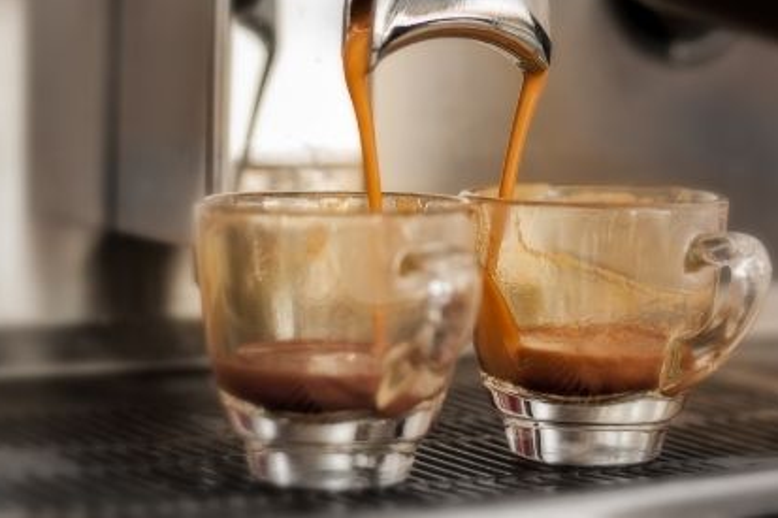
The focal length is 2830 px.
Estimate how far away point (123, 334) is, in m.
0.76
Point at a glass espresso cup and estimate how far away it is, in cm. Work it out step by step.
Location: (332, 326)
Edges: (324, 488), (340, 194)
Span in the image = sqrt((340 - 324)^2 + (488 - 194)^2) = 294 px
True span: about 6.3 cm
Distance = focal length * true span / span in the image = 2830 * 6.3 / 294 = 60.6 cm
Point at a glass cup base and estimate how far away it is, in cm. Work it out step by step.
Location: (330, 445)
Edges: (243, 443), (417, 447)
Span in the image = sqrt((417 - 243)^2 + (447 - 443)^2) = 174 px
True span: about 3.7 cm
Distance = focal length * true span / span in the image = 2830 * 3.7 / 174 = 60.2 cm
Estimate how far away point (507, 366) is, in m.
0.65
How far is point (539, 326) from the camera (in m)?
0.65
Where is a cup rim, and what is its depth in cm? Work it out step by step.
Location: (291, 196)
Edges: (198, 202), (471, 206)
Span in the image = sqrt((471 - 198)^2 + (206 - 202)^2) = 273 px
True span: about 6.1 cm
Distance = focal length * true span / span in the image = 2830 * 6.1 / 273 = 63.2 cm
